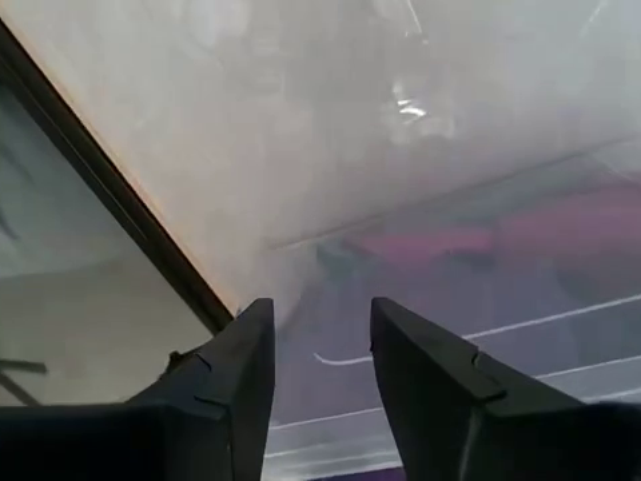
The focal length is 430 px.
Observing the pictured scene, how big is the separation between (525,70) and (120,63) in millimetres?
183

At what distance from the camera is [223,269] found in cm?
25.6

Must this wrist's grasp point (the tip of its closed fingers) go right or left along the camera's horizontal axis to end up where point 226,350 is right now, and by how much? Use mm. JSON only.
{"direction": "left", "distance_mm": 18}

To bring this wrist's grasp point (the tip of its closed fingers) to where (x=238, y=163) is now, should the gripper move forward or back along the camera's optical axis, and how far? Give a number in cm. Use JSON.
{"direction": "forward", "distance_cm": 11.1}

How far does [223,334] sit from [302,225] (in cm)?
15.9

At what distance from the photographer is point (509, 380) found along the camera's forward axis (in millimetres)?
67

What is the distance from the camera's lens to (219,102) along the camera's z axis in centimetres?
20.5

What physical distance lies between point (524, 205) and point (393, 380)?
0.173m

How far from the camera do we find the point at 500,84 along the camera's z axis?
200mm

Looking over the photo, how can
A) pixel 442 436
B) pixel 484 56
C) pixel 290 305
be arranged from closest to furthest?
pixel 442 436, pixel 484 56, pixel 290 305

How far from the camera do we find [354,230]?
24.0 centimetres

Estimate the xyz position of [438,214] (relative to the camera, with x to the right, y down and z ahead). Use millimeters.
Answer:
(62, -14, 234)

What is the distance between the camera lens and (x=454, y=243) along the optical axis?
0.799 ft

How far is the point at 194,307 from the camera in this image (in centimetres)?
27.0

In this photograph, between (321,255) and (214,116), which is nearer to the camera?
(214,116)

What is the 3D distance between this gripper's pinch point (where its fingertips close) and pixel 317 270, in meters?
0.145

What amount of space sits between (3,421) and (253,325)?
5.5 centimetres

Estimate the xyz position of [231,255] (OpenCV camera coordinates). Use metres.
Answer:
(-0.052, 0.009, 0.250)

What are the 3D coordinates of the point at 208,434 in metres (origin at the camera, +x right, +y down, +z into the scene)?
(-0.013, 0.022, 0.048)

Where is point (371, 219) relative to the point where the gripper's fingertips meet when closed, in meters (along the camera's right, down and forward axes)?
(0.025, -0.030, 0.127)

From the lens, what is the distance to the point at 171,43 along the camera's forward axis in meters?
0.191

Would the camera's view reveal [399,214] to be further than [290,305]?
No

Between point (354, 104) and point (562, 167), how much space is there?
10.7 centimetres

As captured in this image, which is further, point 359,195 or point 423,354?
point 359,195

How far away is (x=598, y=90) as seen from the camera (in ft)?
0.659

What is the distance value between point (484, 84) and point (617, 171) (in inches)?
3.25

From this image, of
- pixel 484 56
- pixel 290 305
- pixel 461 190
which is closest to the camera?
pixel 484 56
